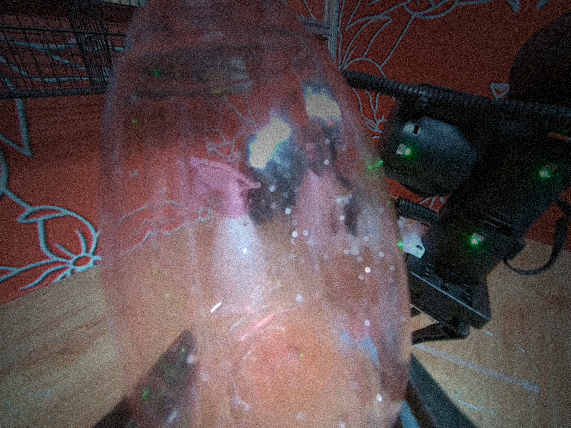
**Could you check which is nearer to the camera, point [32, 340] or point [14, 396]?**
point [14, 396]

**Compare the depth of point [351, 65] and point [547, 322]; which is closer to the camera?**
point [547, 322]

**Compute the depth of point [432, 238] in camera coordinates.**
19.2 centimeters

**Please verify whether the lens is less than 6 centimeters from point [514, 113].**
no

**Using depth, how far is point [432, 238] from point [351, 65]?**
63.9 centimeters

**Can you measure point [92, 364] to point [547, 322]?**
57.6 centimeters

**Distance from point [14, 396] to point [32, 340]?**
7.2 centimeters

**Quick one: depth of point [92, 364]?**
28.7 centimeters

